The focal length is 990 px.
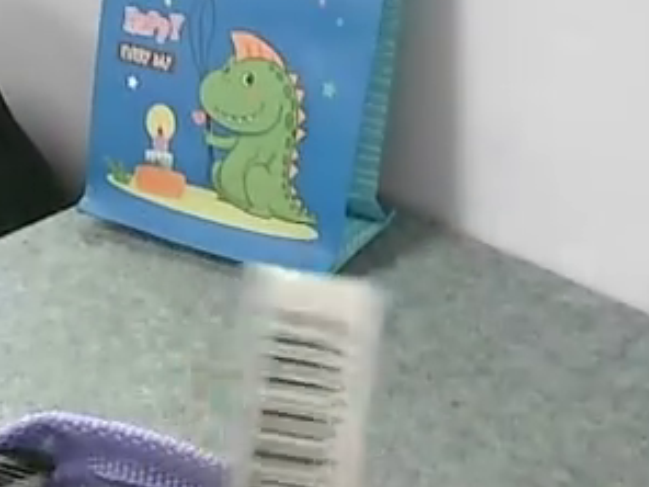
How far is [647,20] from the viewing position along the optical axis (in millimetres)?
480

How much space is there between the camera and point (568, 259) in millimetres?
550

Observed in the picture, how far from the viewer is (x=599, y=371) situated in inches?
18.63

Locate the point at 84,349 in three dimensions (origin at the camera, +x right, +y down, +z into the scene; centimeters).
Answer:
(-12.4, 5.5, 50.5)

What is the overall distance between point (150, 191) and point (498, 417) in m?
0.252

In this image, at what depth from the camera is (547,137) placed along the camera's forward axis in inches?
21.15

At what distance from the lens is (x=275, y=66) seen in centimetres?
54.4

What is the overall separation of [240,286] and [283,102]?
0.102 meters

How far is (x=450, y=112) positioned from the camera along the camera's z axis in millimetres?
576

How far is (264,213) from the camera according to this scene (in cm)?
55.5

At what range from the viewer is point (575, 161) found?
530mm

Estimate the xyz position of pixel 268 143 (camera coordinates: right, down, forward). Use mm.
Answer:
(-31, -54, 552)

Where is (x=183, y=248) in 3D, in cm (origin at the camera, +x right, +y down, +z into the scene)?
(-8.2, 0.3, 57.6)

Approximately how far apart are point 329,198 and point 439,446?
0.532 feet

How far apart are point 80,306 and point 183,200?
88 millimetres

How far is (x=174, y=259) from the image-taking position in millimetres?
567

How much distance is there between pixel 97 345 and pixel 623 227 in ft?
0.901

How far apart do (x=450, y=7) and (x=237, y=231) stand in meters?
0.163
